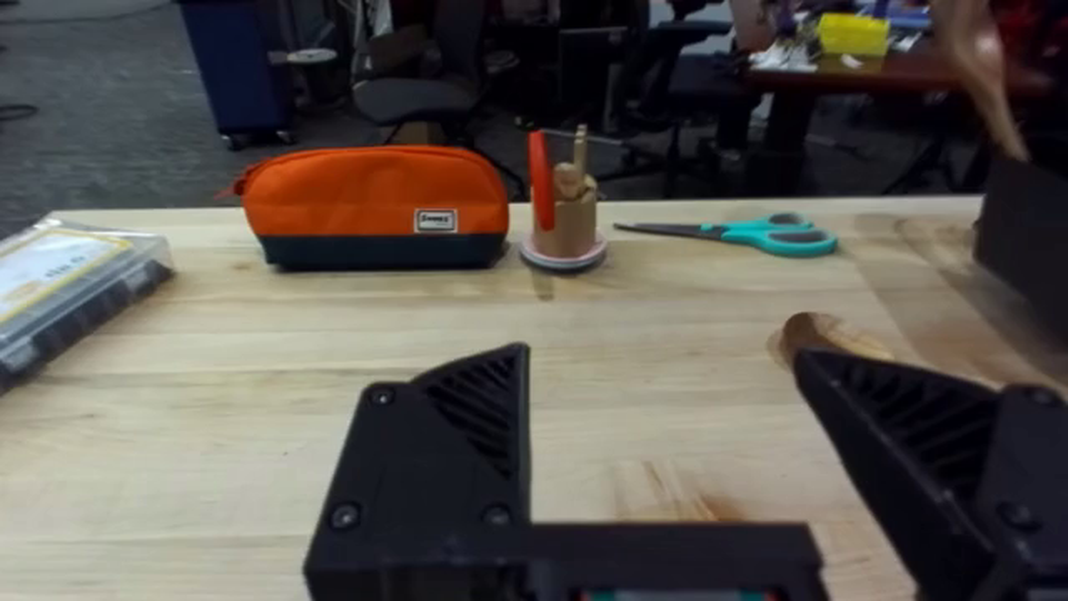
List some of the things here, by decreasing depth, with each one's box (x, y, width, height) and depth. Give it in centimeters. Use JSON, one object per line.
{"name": "blue bin", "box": [179, 0, 115, 150], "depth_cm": 293.3}
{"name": "black office chair", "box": [354, 0, 172, 197], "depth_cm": 243.4}
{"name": "black office chair", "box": [597, 0, 162, 197], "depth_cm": 204.0}
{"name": "yellow box", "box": [818, 13, 71, 44], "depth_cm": 152.6}
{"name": "teal scissors", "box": [614, 212, 224, 45], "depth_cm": 58.7}
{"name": "white coaster", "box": [519, 230, 88, 44], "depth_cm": 55.6}
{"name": "wooden cup", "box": [534, 164, 63, 95], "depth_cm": 54.1}
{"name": "orange pencil case", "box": [234, 145, 275, 124], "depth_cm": 53.2}
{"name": "clear plastic case", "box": [0, 219, 174, 175], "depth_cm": 47.8}
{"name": "black box", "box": [975, 159, 93, 180], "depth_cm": 44.1}

